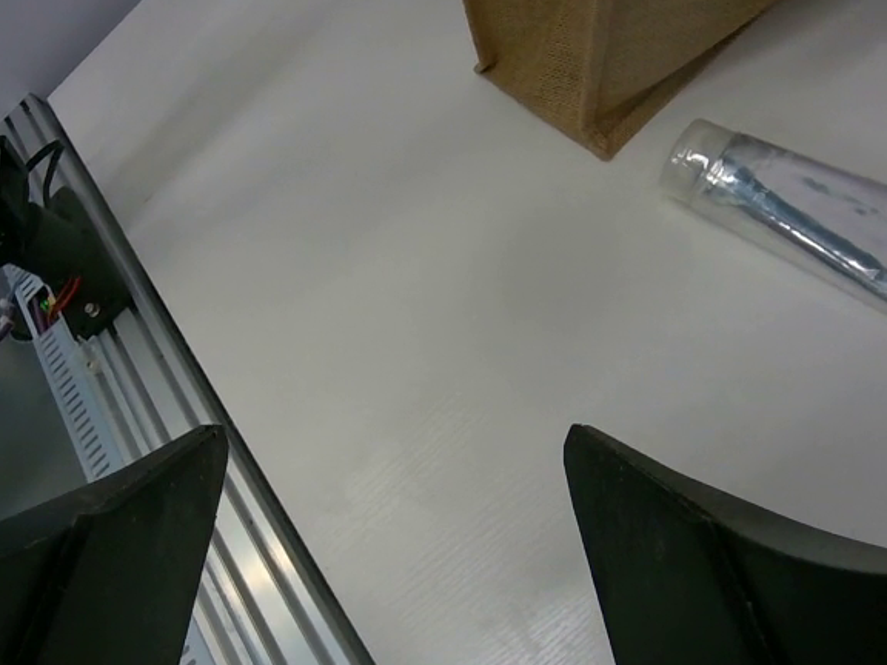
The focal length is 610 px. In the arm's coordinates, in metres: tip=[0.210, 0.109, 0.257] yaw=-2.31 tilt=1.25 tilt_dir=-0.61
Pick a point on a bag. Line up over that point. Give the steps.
Bag: pixel (595, 59)
Going straight down, the gripper lands at: (547, 526)
Error right in the picture ≈ 0.067 m
Error up in the picture ≈ 0.264 m
Picture right, in the arm's axes = (cos(yaw), sin(yaw)) = (cos(-2.31), sin(-2.31)) = (-0.674, -0.739)
Picture up, in the arm's axes = (-sin(yaw), cos(yaw)) = (0.739, -0.674)
Move = error right · picture right + error up · picture up = 0.067 · (-0.674, -0.739) + 0.264 · (0.739, -0.674) = (0.150, -0.227) m
New position = tip + move = (0.210, 0.109) + (0.150, -0.227) = (0.360, -0.118) m
Length of the move = √(0.150² + (-0.227)²) = 0.272 m
Lined up to begin with (within 0.02 m)? 0.272 ≥ 0.02, so no
